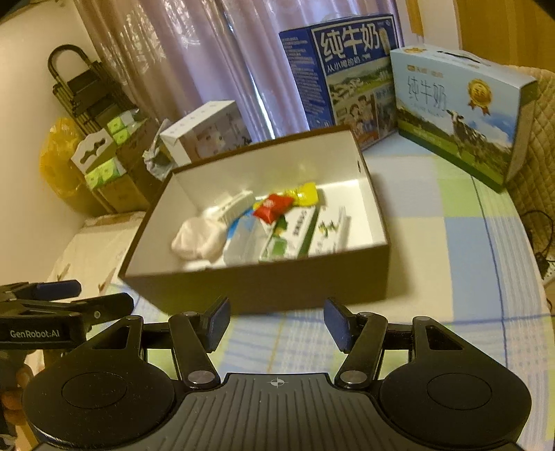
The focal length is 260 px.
I'm wondering whether the red candy packet is less wide than 6 cm.
Yes
Please compute the straight-line distance between the brown cardboard box near 326,157 and the red candy packet near 274,205. In centimeters, please. Digits only.
13.0
